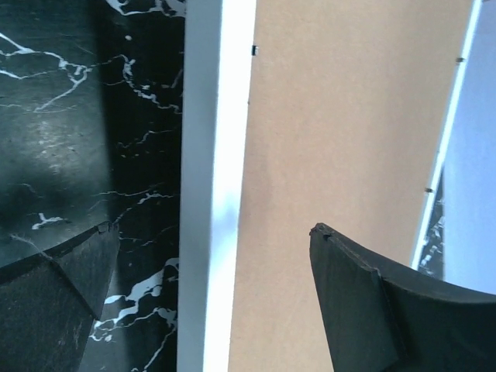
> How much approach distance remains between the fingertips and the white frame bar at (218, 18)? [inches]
Approx. 2.1 inches.
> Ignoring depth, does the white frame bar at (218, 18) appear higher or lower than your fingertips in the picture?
Higher.
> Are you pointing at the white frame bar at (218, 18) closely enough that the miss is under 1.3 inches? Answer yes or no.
No.
